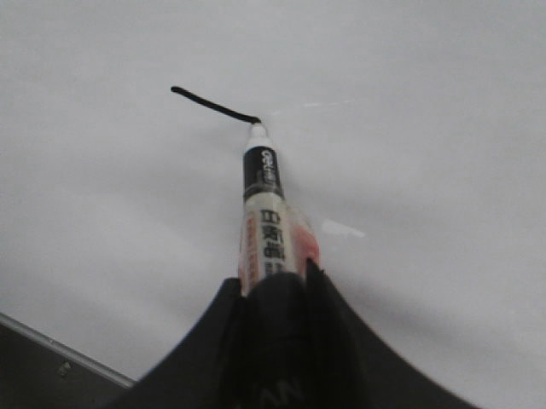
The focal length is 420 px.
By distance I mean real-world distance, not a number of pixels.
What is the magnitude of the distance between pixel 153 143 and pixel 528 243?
18.4 cm

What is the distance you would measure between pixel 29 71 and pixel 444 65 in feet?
0.697

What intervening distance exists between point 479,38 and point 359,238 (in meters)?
0.100

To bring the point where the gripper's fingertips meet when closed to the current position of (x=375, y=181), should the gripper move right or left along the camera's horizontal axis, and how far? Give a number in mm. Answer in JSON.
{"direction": "right", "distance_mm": 44}

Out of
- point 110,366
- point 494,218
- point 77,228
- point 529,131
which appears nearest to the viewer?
point 529,131

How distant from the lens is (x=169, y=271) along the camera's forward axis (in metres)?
0.280

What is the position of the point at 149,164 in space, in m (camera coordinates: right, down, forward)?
(-0.068, -0.017, 0.237)

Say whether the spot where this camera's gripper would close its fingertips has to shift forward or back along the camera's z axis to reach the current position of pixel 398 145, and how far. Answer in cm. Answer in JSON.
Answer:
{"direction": "forward", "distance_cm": 5.8}

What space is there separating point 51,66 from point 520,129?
0.225 meters

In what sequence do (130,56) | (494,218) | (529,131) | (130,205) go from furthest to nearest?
1. (130,205)
2. (130,56)
3. (494,218)
4. (529,131)

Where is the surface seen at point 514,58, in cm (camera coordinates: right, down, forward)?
(8.4, -4.7, 14.6)

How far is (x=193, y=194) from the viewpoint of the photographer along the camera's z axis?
9.29 inches

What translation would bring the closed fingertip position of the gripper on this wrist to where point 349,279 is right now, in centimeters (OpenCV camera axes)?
(3.9, 1.3, 10.6)

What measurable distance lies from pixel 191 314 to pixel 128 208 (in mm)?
89

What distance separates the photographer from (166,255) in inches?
10.72

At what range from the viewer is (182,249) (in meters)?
0.263

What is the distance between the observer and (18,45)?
0.227m

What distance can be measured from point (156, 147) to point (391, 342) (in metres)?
0.167

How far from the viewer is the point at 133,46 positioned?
8.10 inches

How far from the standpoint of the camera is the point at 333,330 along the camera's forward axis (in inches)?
3.25

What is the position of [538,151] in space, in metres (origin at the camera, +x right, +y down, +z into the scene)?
(0.098, -0.016, 0.155)

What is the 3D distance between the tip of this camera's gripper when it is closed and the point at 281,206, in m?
0.047

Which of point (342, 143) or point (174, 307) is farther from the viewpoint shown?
point (174, 307)

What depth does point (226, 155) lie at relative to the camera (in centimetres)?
21.4

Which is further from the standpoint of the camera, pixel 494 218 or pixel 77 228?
pixel 77 228

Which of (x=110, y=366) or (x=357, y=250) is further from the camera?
(x=110, y=366)

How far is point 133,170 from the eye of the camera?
0.245 meters
